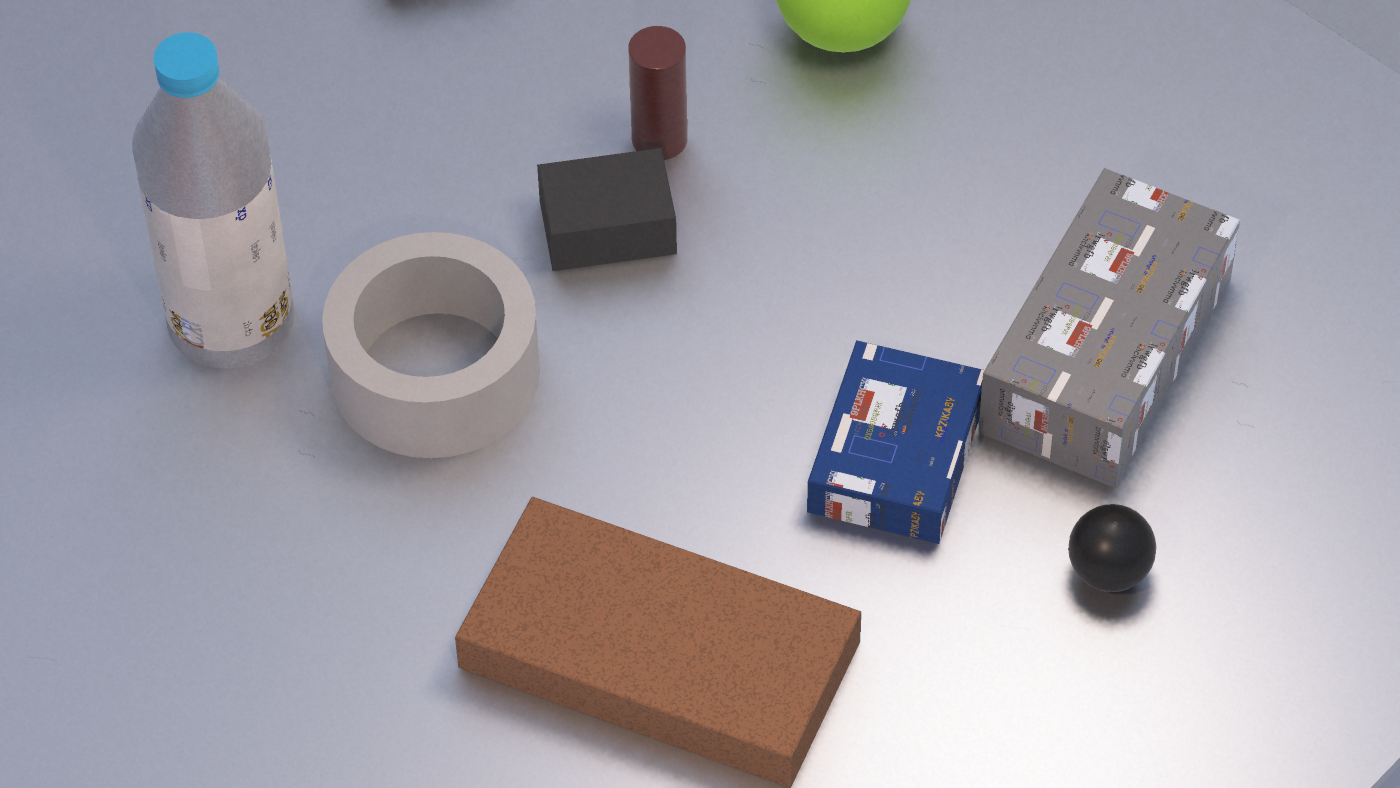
Edge to edge, how wide is the box seen at [607, 209]? Use a full sentence.
In reality, the box seen at [607, 209] is 0.2 ft wide.
How far back from the lens is the cylinder? Use a full sentence.
The z-distance from the camera to the cylinder is 6.8 ft.
What's the cylinder's width? Use a full sentence.
The cylinder is approximately 0.1 ft in width.
Would a ruler show the ball as wider than 0.2 ft?
nope
please estimate depth for the box seen at [607, 209]
Use a full sentence.
The scene depth at the box seen at [607, 209] is 6.8 ft.
